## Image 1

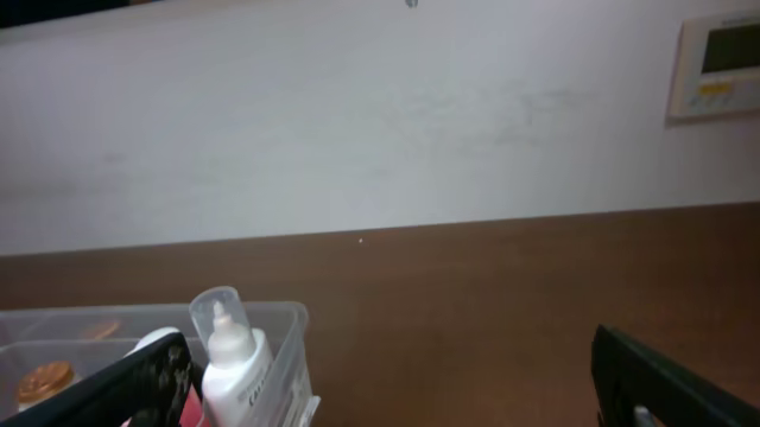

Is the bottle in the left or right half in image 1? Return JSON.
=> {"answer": "left"}
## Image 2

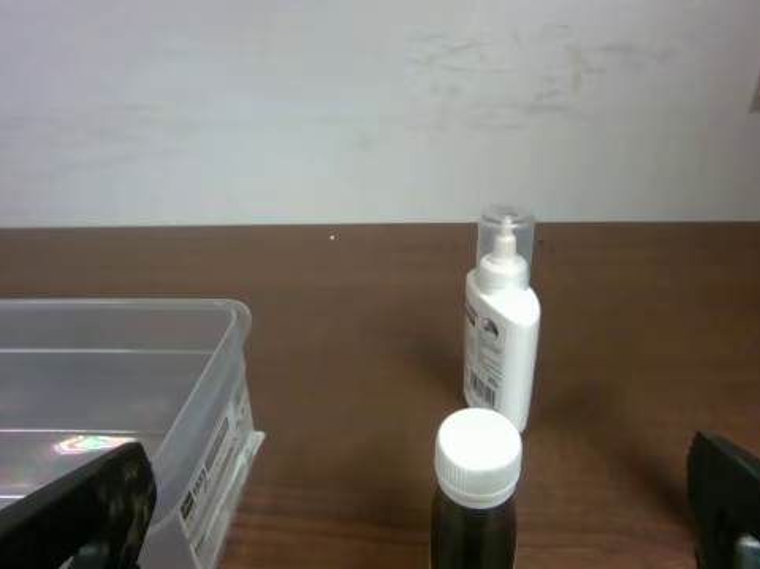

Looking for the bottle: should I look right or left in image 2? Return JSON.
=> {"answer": "right"}
